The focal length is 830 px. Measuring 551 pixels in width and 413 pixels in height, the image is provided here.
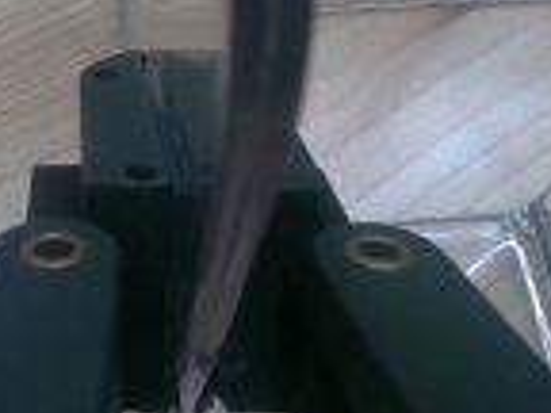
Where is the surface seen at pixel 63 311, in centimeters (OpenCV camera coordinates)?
(-1.8, 0.9, 6.9)

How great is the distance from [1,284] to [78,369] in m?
0.01

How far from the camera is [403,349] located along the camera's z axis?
68 mm

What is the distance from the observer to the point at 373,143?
187 millimetres

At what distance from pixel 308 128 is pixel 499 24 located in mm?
55

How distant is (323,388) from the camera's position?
8.3 cm

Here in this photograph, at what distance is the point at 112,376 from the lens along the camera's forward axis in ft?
0.21

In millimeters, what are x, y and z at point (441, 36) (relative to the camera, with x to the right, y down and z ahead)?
(38, -40, 201)

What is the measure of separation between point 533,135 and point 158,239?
0.13 meters

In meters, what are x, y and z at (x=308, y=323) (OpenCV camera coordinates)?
(0.003, 0.011, 0.084)

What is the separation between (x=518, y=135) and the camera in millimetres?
193

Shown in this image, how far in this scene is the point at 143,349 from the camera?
8.7 cm

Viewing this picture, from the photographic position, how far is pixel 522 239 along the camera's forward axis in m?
0.18

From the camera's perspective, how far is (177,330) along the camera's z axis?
8.6 cm

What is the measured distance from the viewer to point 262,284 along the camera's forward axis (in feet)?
0.28
